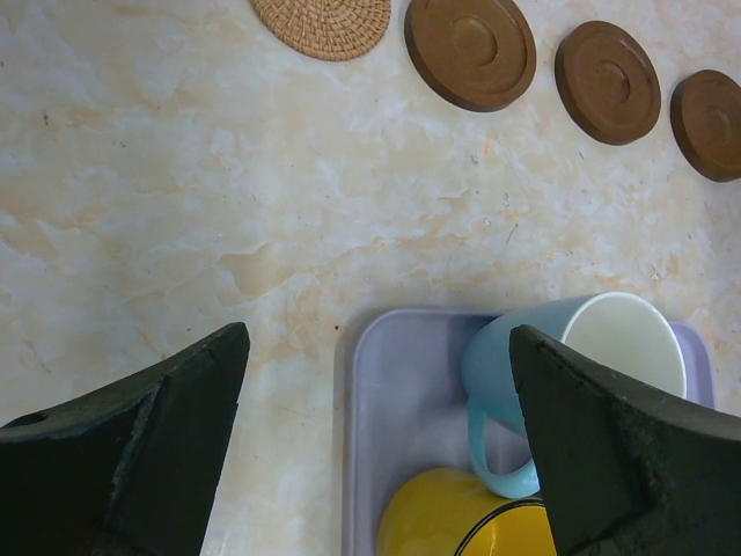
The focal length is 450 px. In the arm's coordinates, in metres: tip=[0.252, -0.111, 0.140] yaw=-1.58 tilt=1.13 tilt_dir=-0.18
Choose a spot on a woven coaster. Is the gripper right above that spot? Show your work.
Woven coaster: pixel (328, 29)
Going straight down, the gripper lands at: (307, 358)
Gap right in the image ≈ 0.003 m
Gap up in the image ≈ 0.215 m
Image right, in the arm's axes = (cos(yaw), sin(yaw)) = (cos(-1.58), sin(-1.58)) = (-0.009, -1.000)
Image up, in the arm's axes = (-sin(yaw), cos(yaw)) = (1.000, -0.009)
Move = gap right × image right + gap up × image up = 0.003 × (-0.009, -1.000) + 0.215 × (1.000, -0.009) = (0.215, -0.005) m
Goal = tip + move = (0.252, -0.111) + (0.215, -0.005) = (0.467, -0.116) m
Distance to move = √(0.215² + (-0.005)²) = 0.215 m
Lined up (within 0.02 m)? 0.215 ≥ 0.02, so no
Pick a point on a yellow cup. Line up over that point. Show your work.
Yellow cup: pixel (444, 514)
Going straight down, the gripper lands at: (307, 358)
Gap right in the image ≈ 0.057 m
Gap up in the image ≈ -0.075 m
Image right, in the arm's axes = (cos(yaw), sin(yaw)) = (cos(-1.58), sin(-1.58)) = (-0.009, -1.000)
Image up, in the arm's axes = (-sin(yaw), cos(yaw)) = (1.000, -0.009)
Move = gap right × image right + gap up × image up = 0.057 × (-0.009, -1.000) + (-0.075) × (1.000, -0.009) = (-0.076, -0.056) m
Goal = tip + move = (0.252, -0.111) + (-0.076, -0.056) = (0.176, -0.167) m
Distance to move = √((-0.076)² + (-0.056)²) = 0.094 m
Lined up before moving (within 0.02 m)? 0.094 ≥ 0.02, so no
